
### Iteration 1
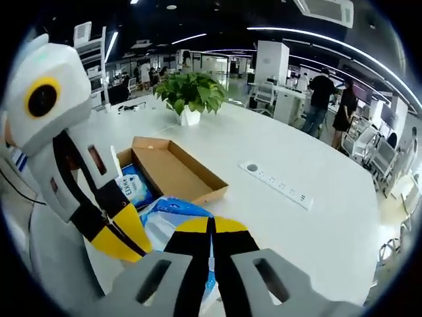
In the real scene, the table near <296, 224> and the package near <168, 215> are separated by 13.7 inches, point to point.
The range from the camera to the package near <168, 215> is 5.0 inches.
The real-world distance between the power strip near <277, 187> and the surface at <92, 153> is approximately 18.2 inches.
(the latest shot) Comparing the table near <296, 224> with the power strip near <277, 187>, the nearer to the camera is the table.

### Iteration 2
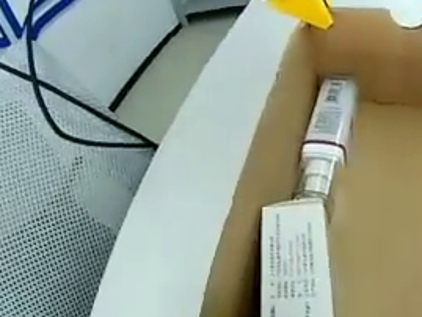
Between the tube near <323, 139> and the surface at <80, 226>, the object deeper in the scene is the surface at <80, 226>.
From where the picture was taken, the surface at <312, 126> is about 8.5 inches away.
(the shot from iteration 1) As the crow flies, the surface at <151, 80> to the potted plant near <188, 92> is 221.8 inches.
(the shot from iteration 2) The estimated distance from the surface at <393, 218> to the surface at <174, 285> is 5.8 inches.
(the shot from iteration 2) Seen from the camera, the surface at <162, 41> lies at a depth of 88.6 inches.
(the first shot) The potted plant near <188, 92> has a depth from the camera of 23.8 inches.
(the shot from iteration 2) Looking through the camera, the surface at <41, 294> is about 8.9 inches away.
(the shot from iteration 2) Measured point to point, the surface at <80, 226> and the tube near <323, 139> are 8.0 inches apart.
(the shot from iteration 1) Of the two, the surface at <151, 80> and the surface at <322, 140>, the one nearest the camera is the surface at <322, 140>.
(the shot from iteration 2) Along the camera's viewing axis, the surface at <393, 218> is 7.1 inches out.
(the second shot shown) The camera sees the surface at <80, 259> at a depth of 10.1 inches.
